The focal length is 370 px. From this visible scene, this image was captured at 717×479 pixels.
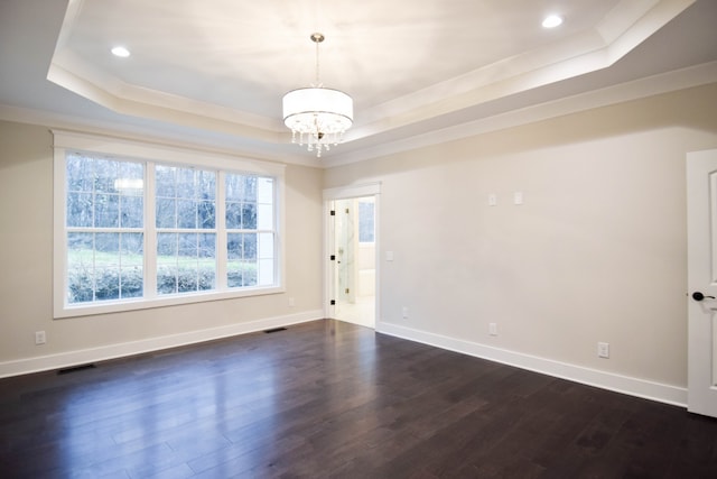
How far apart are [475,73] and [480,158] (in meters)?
0.98

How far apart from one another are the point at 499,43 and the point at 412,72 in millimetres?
825

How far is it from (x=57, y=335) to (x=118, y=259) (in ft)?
3.25

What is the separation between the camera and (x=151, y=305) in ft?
15.0

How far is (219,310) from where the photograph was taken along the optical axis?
5.16m

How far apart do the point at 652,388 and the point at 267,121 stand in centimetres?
505

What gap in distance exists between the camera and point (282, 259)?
232 inches

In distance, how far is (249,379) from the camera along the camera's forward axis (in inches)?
141

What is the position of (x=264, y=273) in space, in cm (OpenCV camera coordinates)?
(-149, 53, 585)

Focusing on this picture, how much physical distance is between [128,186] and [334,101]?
313 cm

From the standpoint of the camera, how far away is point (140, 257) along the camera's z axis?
460cm

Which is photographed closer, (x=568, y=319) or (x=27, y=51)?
(x=27, y=51)

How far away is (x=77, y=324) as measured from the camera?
4.08 m

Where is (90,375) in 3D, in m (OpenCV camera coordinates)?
(-2.73, 1.38, 3.74)

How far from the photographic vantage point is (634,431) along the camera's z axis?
2592mm

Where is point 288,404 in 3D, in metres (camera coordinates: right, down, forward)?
(-0.58, 1.37, 3.05)

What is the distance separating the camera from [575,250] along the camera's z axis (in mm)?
3525

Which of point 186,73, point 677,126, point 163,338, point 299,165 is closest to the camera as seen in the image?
point 677,126

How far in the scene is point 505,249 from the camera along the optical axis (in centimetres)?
404

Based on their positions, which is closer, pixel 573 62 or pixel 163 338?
pixel 573 62

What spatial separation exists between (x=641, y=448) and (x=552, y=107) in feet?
9.65

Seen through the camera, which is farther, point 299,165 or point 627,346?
point 299,165

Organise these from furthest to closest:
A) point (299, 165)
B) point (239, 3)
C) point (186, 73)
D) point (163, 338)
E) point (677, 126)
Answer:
point (299, 165)
point (163, 338)
point (186, 73)
point (677, 126)
point (239, 3)
